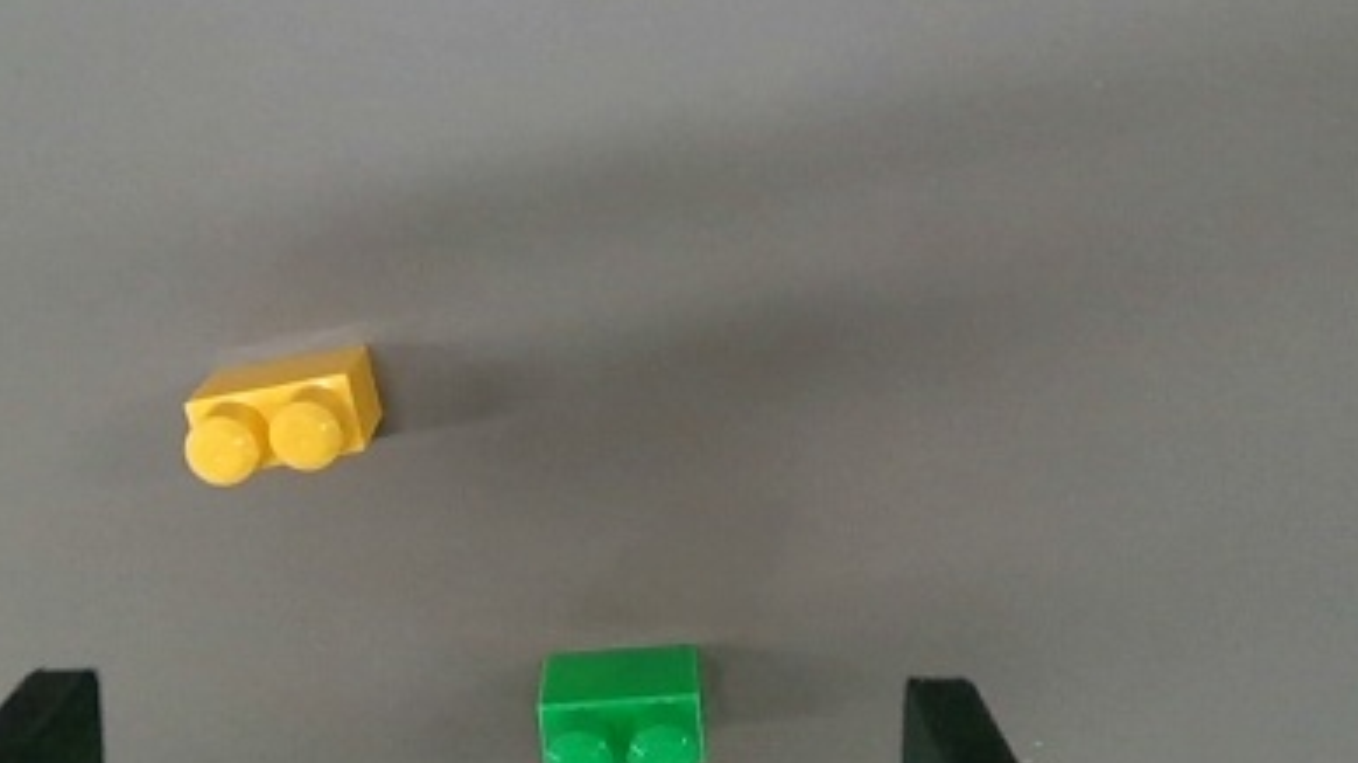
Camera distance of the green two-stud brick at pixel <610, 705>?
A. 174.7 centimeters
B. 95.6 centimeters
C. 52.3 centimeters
C. 52.3 centimeters
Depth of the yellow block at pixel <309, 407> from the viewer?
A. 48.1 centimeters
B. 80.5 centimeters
A. 48.1 centimeters
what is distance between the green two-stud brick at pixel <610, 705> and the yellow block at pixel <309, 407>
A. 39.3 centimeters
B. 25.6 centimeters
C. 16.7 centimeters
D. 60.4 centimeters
C. 16.7 centimeters
